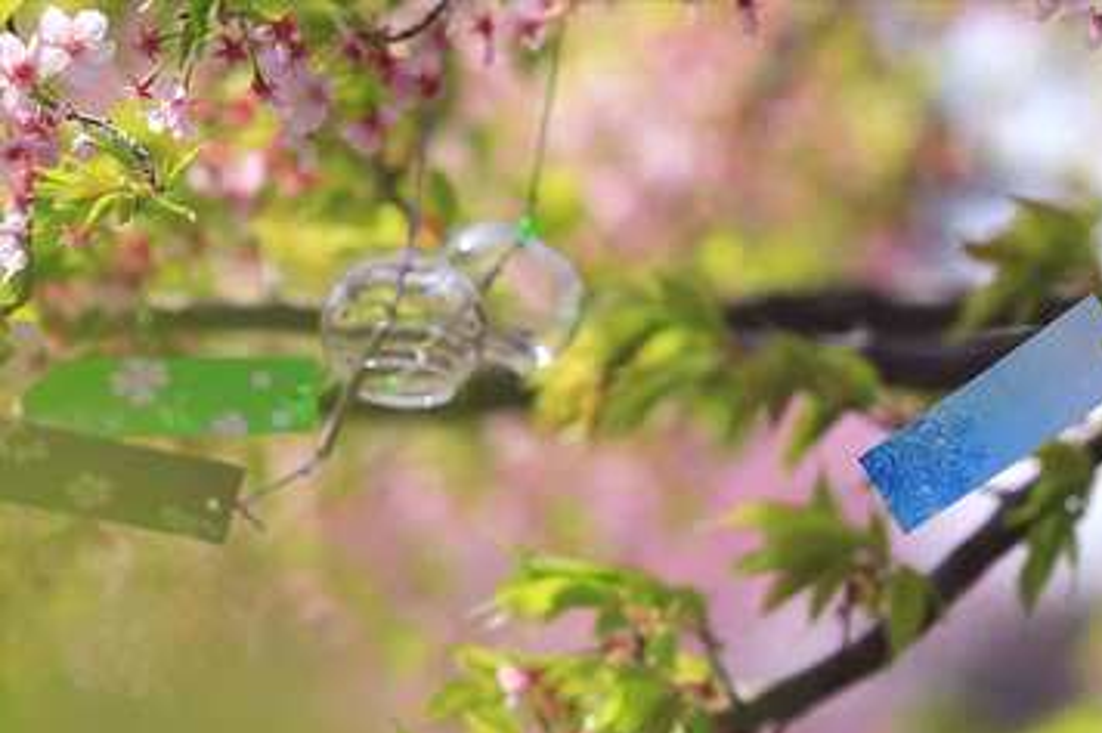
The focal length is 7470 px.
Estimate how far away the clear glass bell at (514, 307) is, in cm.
330.7
